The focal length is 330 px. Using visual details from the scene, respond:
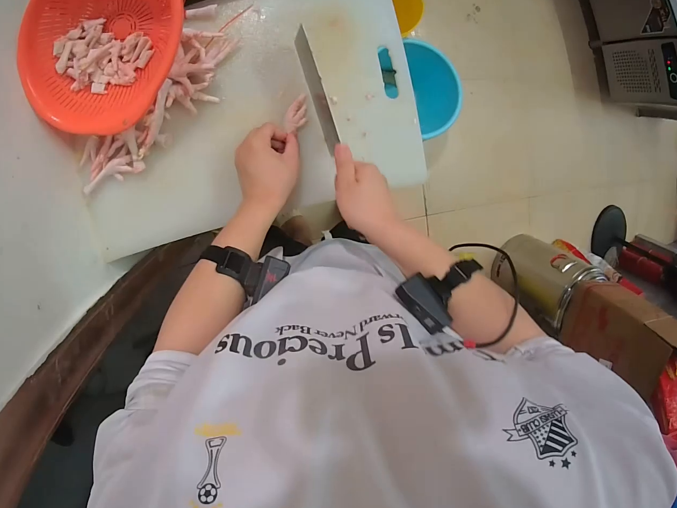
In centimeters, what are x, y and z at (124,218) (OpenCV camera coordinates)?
(-37.3, -6.8, 48.8)

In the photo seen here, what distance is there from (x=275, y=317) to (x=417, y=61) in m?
0.951

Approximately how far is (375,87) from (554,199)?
1.618 metres

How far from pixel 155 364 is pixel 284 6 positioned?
0.550 m

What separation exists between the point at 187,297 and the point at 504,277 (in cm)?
164.7

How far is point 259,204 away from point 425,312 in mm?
245

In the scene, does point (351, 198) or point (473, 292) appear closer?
point (473, 292)

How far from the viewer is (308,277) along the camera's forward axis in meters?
0.382

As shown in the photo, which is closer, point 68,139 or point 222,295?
point 222,295

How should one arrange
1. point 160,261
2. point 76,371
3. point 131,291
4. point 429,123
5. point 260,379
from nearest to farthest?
point 260,379 < point 76,371 < point 131,291 < point 160,261 < point 429,123

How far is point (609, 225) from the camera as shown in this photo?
179.2 cm

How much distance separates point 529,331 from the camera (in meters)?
0.345

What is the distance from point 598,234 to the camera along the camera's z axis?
175.7 cm

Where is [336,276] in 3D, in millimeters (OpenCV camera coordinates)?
(-2, 26, 390)

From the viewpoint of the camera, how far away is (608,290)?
927mm

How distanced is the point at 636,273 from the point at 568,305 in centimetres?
123.1

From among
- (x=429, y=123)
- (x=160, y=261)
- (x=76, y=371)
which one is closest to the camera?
(x=76, y=371)

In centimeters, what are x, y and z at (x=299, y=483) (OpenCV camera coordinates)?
(-2.1, 12.5, 14.7)

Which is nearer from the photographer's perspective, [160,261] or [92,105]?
[92,105]

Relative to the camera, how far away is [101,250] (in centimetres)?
48.6

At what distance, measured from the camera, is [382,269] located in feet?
1.647

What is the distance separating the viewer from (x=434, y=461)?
5.95 inches

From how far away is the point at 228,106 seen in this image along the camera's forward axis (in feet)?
1.510
